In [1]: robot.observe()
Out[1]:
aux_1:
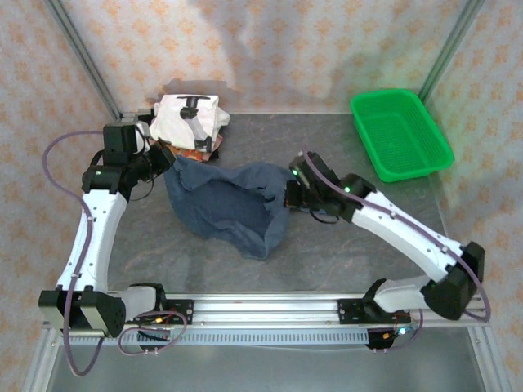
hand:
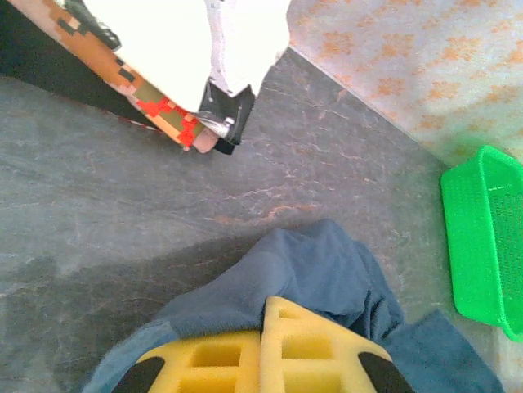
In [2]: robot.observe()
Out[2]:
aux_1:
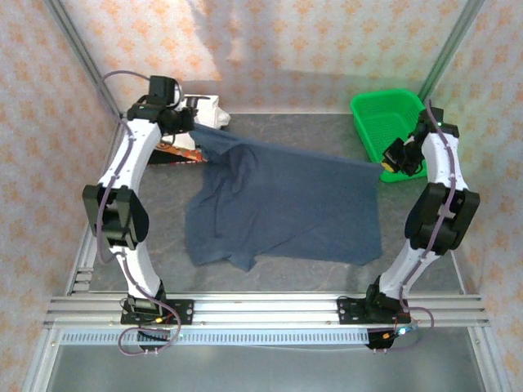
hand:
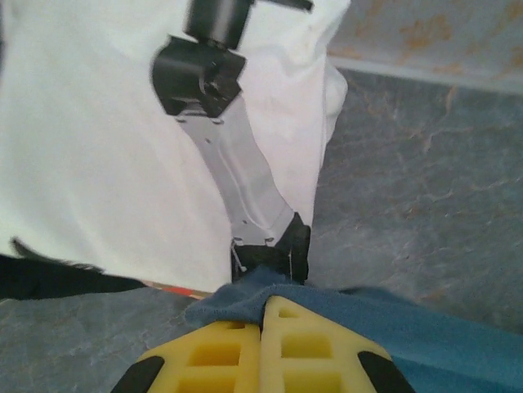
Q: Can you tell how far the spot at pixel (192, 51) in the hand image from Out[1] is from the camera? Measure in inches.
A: 11.0
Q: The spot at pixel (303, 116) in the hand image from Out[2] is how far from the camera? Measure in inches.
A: 9.0
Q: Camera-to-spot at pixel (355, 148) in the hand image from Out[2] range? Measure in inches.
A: 13.8
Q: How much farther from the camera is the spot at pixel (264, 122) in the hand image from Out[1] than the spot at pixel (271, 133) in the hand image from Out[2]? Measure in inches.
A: 9.3
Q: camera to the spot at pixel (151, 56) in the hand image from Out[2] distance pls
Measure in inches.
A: 7.9
